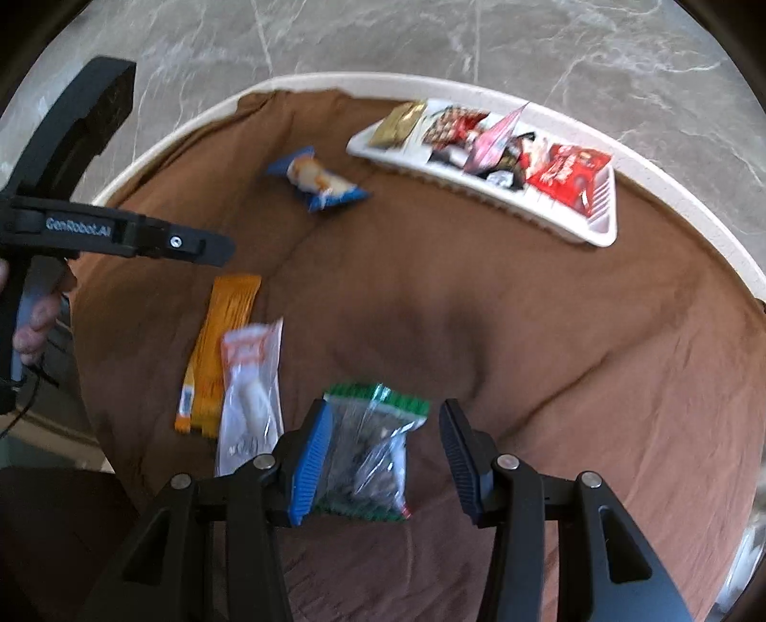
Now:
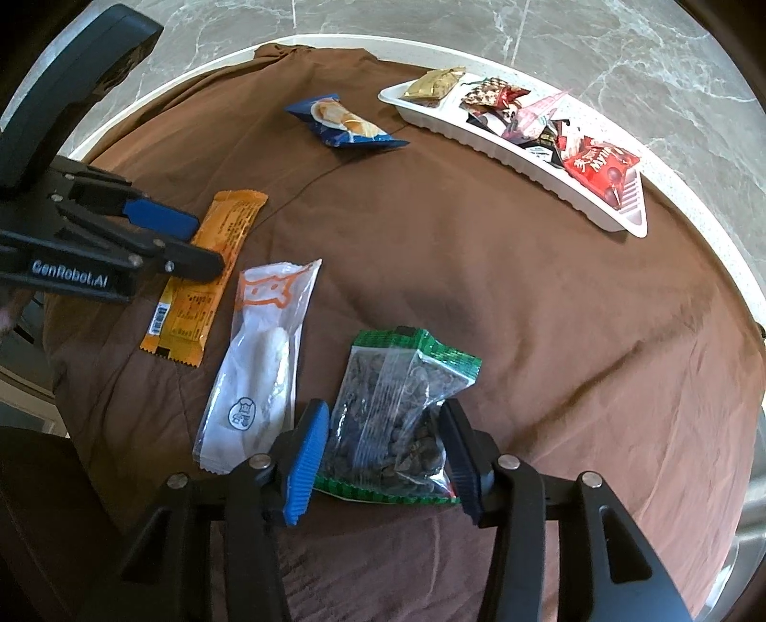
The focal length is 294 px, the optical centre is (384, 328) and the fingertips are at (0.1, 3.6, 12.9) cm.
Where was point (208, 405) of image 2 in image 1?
[218, 445]
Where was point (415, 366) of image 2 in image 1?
[369, 415]
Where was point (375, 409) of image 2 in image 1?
[340, 447]
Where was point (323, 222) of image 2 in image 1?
[308, 283]
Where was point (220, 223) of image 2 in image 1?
[223, 312]
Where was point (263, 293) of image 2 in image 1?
[243, 352]
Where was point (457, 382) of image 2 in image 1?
[407, 424]
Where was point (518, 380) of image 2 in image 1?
[473, 407]
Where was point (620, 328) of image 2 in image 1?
[586, 341]
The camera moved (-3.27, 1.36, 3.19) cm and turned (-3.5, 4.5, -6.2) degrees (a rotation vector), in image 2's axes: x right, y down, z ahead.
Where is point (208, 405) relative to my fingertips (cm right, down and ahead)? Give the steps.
In image 1: (218, 445)
Lens distortion: too large to triangulate
Estimated depth ≈ 12.0 cm
Right of the camera ≈ -8.5 cm
Down from the camera ≈ 3.7 cm
Offset = (right, down, depth) - fingertips = (-8.5, 3.7, 12.0) - (0.1, 3.6, 12.9) = (-8.6, 0.1, -0.9) cm
Is that point where the fingertips would close? no
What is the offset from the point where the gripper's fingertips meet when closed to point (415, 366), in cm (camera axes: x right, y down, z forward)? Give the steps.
In image 1: (369, 415)
Lens distortion: small
Without the rotation = (369, 415) rotated by (3.5, -4.5, 6.2) degrees = (338, 393)
Shift in x = 338 - 415 = -77 px
Pixels from centre = 338 - 384 = -46 px
Depth = (focal length × move right - pixels from centre × move ahead) / shift = (294 × (-3.27) - (-46) × 3.19) / (-77) = (-961.38 - (-146.74)) / (-77) = -814.64 / (-77) = 10.6 cm
Right of the camera = (x - centre x) × depth / focal length = (415 - 384) × 10.6 / 294 = 1.1 cm
Down from the camera = (y - centre y) × depth / focal length = (366 - 328) × 10.6 / 294 = 1.4 cm
Offset = (right, down, depth) - fingertips = (1.1, 1.4, 10.6) - (0.1, 3.6, 12.9) = (1.0, -2.2, -2.3) cm
Is that point where the fingertips would close? no
